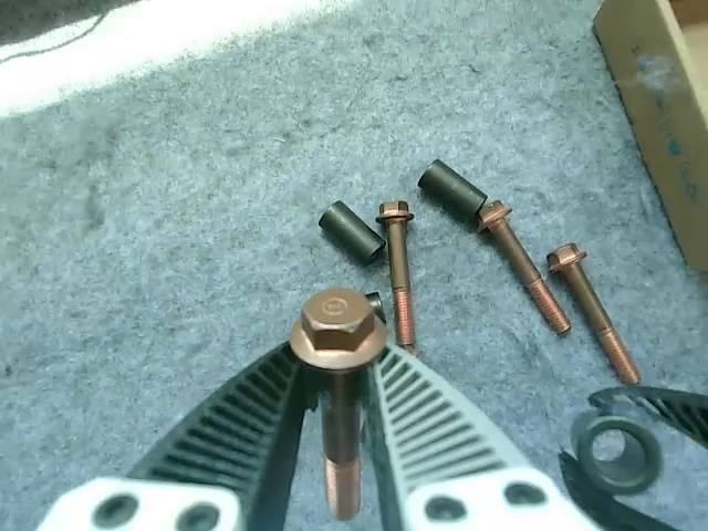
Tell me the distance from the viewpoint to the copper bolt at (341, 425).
4.7 inches
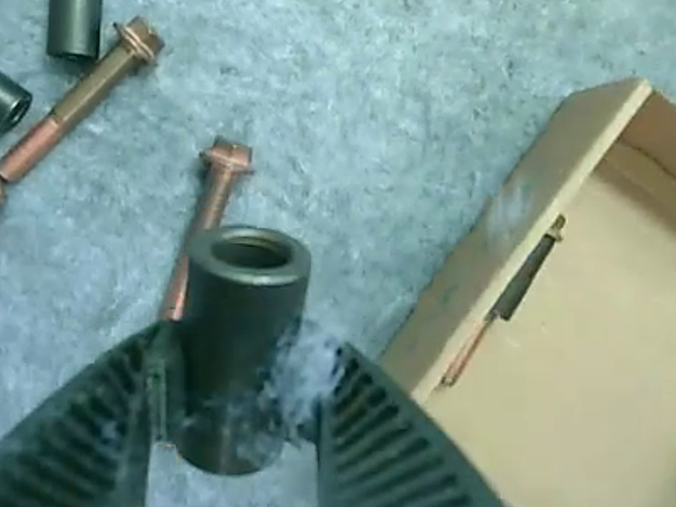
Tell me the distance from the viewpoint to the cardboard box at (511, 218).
10.3 inches
